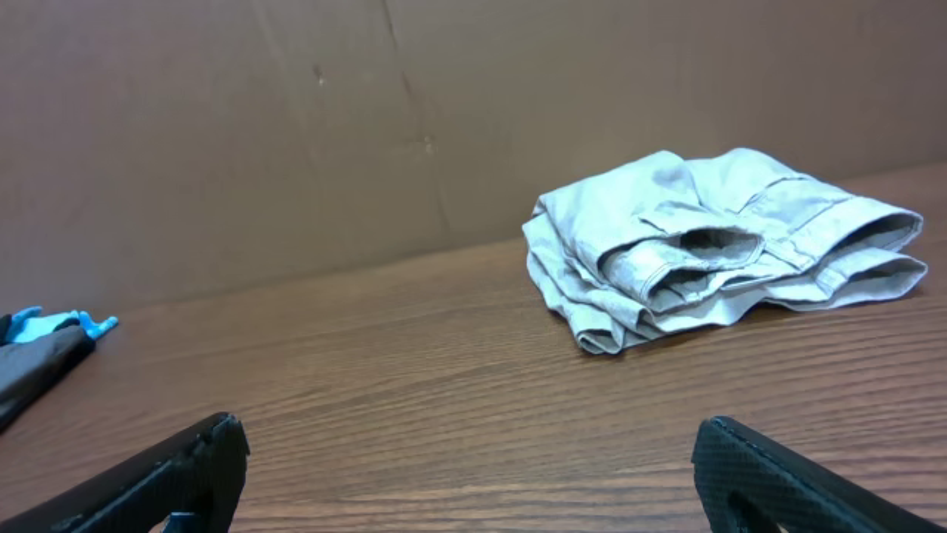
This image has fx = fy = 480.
Prompt: how far is the cloth located at column 672, row 242 off the gripper centerline, left or right?
Response: right: 174 millimetres

Prompt: How far in front of the end effector tip, along its axis, is the cloth located at column 672, row 242?
Response: 316 millimetres

